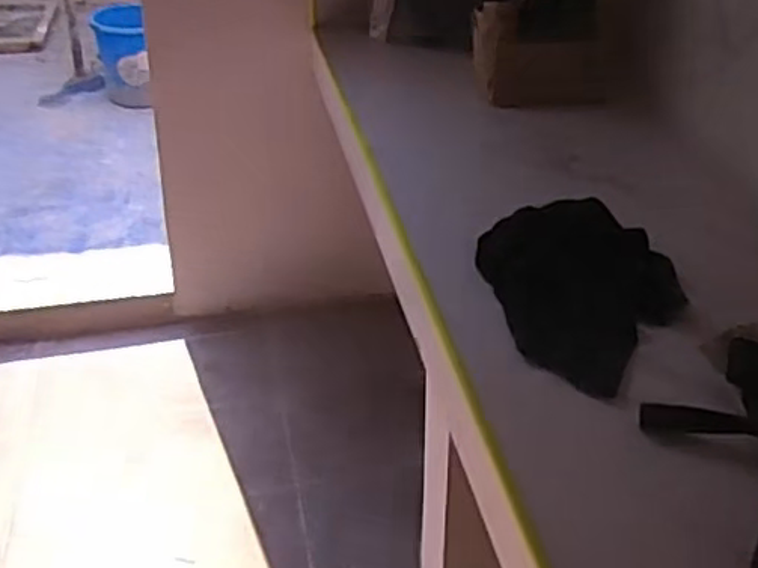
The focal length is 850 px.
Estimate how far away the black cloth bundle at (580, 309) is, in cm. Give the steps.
Endpoints: (479, 236), (631, 358)
Physical size ≈ 25.9 cm
Apparent size = √((631 − 479)² + (358 − 236)²) = 195 px
Distance from the camera = focal length × physical size ÷ apparent size = 850 × 25.9 ÷ 195 = 112.9 cm
